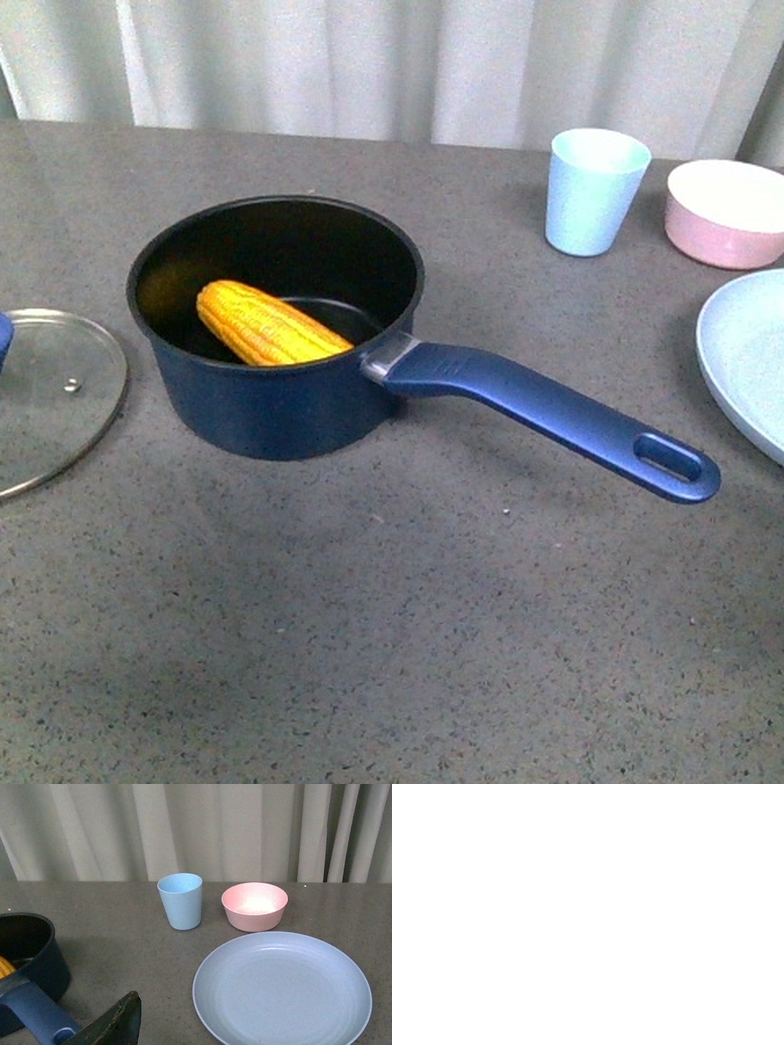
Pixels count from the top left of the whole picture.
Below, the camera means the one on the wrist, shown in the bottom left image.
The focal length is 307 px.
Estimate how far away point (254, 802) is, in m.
0.61
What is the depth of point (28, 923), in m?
0.45
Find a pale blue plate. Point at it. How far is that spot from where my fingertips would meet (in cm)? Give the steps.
Where the fingertips would meet: pixel (265, 998), depth ≈ 10.0 cm
Pale blue plate: pixel (280, 996), depth ≈ 40.6 cm
Forward = object depth − fingertip depth = 40.6 − 10.0 = 30.6 cm
Right of the fingertips ≈ 4.5 cm
Down from the fingertips ≈ 6.6 cm
Straight-line distance = √(forward² + right² + down²) = √(30.6² + 4.5² + 6.6²) = 31.6 cm
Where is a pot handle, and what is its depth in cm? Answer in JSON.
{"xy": [30, 1010], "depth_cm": 28.8}
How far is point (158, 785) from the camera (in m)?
0.60
